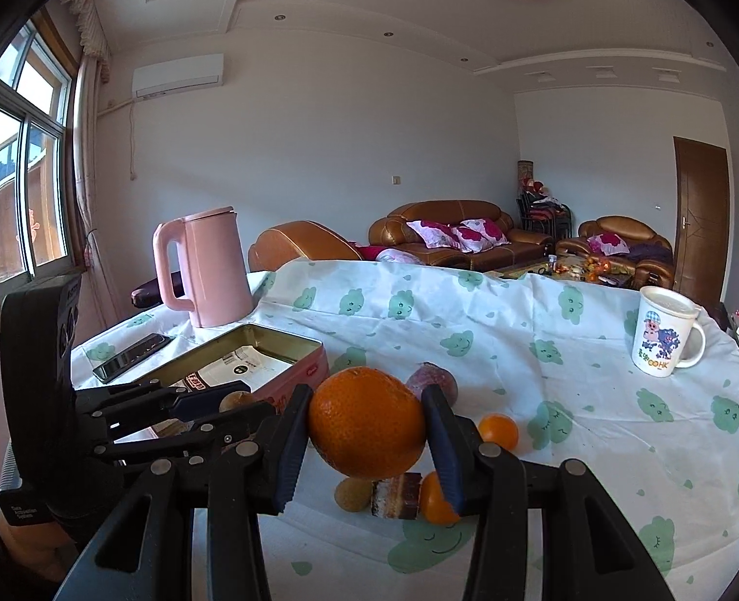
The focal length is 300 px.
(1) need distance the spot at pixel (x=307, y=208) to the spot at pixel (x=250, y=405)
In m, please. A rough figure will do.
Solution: Approximately 2.6 metres
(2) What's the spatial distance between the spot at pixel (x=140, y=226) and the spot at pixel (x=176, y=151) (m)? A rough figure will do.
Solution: Approximately 0.7 metres
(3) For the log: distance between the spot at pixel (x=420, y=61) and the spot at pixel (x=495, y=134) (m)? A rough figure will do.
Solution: Approximately 1.6 metres
